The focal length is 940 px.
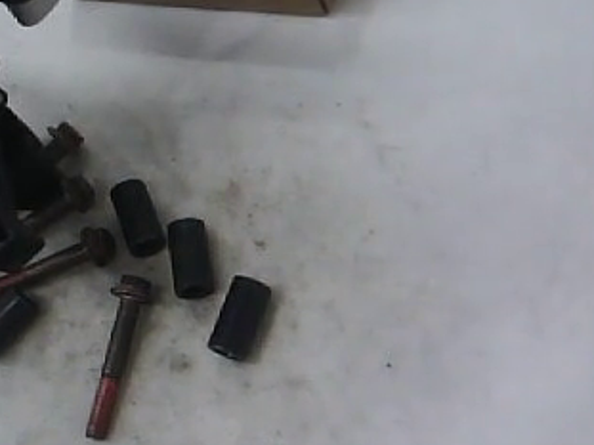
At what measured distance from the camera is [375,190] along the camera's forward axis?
420 mm

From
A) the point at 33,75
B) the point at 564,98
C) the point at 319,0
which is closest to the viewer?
the point at 564,98

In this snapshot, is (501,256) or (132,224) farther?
(132,224)

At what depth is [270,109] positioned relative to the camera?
0.452m

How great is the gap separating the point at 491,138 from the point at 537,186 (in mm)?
30

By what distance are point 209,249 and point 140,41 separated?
0.131m

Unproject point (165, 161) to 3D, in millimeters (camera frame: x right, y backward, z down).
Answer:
(-65, -457, -30)

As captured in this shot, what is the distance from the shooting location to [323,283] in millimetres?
409

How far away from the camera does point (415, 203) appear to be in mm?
412

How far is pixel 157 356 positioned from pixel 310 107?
5.37 inches

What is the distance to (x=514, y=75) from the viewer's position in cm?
42.4

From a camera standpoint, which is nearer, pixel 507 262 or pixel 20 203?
pixel 507 262

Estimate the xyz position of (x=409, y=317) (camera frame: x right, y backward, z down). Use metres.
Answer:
(0.047, -0.392, 0.040)

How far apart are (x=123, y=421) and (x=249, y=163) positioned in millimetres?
133

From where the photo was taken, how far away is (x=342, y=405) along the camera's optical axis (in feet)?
1.262

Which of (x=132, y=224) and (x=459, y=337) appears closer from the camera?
(x=459, y=337)

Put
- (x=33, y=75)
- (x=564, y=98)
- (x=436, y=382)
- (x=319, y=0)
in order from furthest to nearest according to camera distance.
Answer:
(x=33, y=75) > (x=319, y=0) > (x=564, y=98) > (x=436, y=382)

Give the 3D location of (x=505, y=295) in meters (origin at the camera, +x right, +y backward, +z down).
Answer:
(0.084, -0.385, 0.029)

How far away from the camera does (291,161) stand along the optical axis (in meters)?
0.437

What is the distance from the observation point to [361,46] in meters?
0.452

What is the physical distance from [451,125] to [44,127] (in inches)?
8.26

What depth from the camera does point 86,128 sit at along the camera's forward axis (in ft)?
1.568

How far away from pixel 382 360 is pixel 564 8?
0.579 ft
